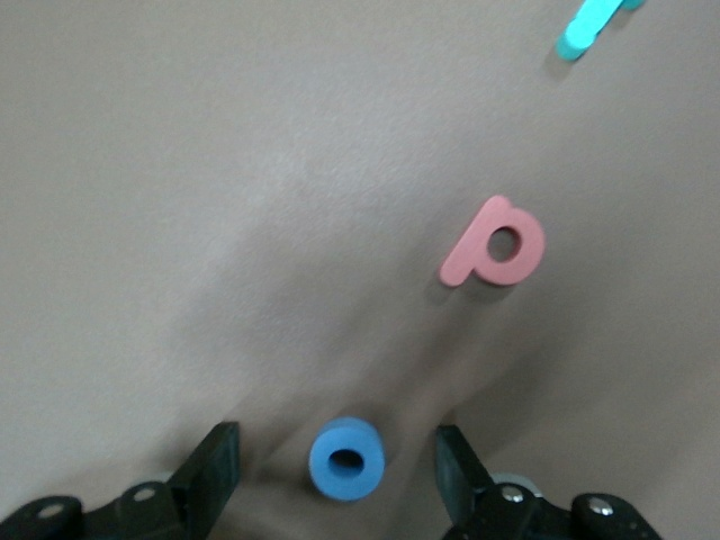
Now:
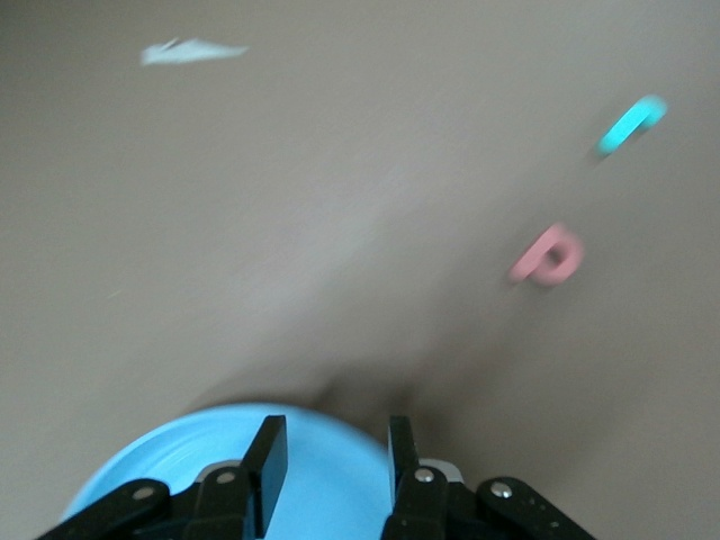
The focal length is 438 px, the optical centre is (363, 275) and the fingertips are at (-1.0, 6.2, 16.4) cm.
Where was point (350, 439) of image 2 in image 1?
out of view
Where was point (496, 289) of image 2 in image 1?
[418, 307]
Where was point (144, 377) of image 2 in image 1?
out of view
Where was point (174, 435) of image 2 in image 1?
out of view
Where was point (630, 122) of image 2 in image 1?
[606, 1]
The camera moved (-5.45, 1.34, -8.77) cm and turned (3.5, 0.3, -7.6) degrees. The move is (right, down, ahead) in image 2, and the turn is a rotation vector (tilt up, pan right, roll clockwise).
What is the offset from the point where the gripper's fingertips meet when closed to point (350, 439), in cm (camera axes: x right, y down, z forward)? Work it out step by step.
Same point in image 1: out of view, so can't triangulate
Depth by eye ≈ 21.2 cm
Right of the camera = (x - centre x) * depth / focal length = (350 - 363) * 21.2 / 438 = -0.6 cm
Down from the camera = (y - centre y) * depth / focal length = (439 - 275) * 21.2 / 438 = 7.9 cm
From the fingertips = (right, down, depth) - fingertips = (-0.6, 7.9, 21.2) - (-1.0, 6.2, 16.4) = (0.4, 1.7, 4.8) cm
Between the fingers? no
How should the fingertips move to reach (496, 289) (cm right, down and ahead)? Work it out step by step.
Same point in image 1: (418, 307)
Lens distortion: small
Corrected for the turn = (418, 307) rotated by (-3.5, -0.3, 7.6) degrees = (410, 341)
Parallax in x = 410 - 496 = -86 px
Pixels from centre = 410 - 363 = 47 px
Depth = (focal length * move right - pixels from centre * move ahead) / parallax = (438 * (-5.45) - 47 * (-8.77)) / (-86) = (-2387.1 - (-412.19)) / (-86) = -1974.91 / (-86) = 23.0 cm
Right of the camera = (x - centre x) * depth / focal length = (496 - 363) * 23.0 / 438 = 7.0 cm
Down from the camera = (y - centre y) * depth / focal length = (289 - 275) * 23.0 / 438 = 0.7 cm
From the fingertips = (right, down, depth) - fingertips = (7.0, 0.7, 23.0) - (-1.0, 6.2, 16.4) = (8.0, -5.5, 6.6) cm
Between the fingers? no
